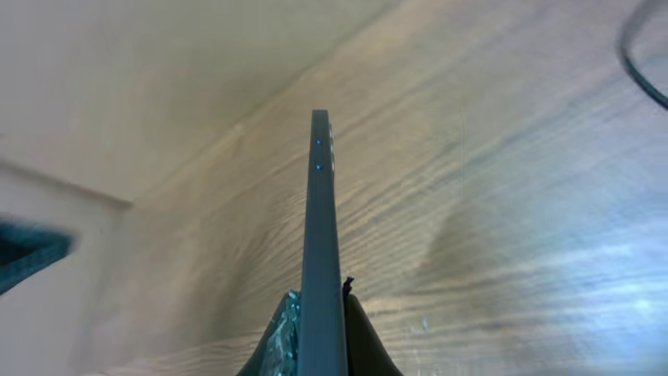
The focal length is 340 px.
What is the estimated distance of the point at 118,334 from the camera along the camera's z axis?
2.128ft

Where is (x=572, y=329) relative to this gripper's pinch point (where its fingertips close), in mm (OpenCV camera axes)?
(155, 57, 120)

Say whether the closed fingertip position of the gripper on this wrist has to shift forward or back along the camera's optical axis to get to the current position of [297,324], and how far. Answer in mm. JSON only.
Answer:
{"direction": "back", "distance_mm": 24}

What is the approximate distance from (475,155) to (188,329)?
0.459 m

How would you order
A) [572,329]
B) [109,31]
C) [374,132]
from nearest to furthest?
[572,329], [374,132], [109,31]

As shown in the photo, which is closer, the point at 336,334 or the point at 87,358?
the point at 336,334

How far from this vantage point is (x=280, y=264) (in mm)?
416

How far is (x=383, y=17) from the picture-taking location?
0.462 meters

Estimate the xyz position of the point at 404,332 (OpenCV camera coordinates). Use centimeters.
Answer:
(6.2, 12.3, 28.5)

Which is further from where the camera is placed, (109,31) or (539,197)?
(109,31)

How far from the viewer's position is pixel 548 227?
0.244 meters

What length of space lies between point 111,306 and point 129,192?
0.256 meters

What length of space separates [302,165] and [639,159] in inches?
13.38

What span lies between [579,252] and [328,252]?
0.223 meters

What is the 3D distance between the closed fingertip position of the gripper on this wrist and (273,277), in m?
0.339

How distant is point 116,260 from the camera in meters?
0.802

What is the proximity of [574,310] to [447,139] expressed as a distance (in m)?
0.172

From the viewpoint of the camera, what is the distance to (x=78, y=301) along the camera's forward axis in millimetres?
743

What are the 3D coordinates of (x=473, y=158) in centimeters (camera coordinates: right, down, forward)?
(12.7, -2.5, 30.1)

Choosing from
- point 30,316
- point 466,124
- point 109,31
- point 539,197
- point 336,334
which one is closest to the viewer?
point 336,334

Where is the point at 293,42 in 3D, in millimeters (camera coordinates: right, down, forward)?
(-55, -214, 503)

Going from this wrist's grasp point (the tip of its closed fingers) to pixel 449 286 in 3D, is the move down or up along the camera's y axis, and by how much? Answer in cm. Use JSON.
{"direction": "down", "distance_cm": 4.7}

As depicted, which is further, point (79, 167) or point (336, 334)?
point (79, 167)

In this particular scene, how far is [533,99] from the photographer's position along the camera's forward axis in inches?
11.18

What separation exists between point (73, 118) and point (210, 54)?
0.297 m

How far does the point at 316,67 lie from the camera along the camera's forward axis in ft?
1.725

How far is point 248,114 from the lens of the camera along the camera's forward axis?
2.012ft
